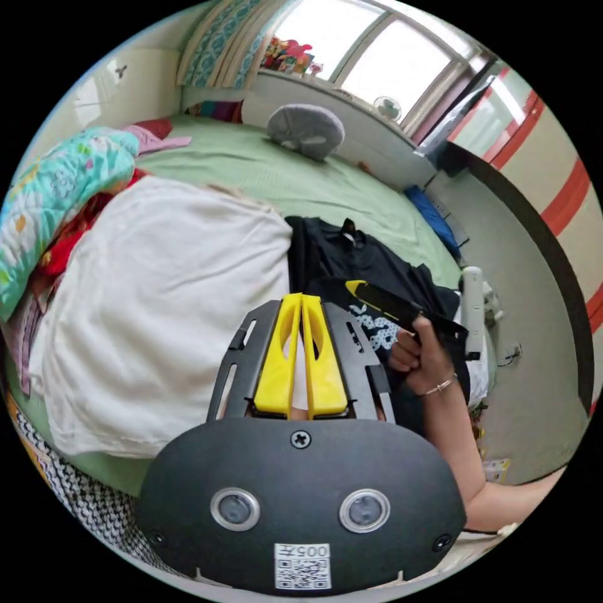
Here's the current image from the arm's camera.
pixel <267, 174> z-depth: 49.1 cm
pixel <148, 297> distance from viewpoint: 11.2 cm
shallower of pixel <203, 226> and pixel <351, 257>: pixel <203, 226>
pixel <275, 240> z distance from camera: 23.5 cm
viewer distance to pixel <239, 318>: 17.0 cm
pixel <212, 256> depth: 17.3 cm
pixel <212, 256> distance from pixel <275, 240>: 9.4 cm
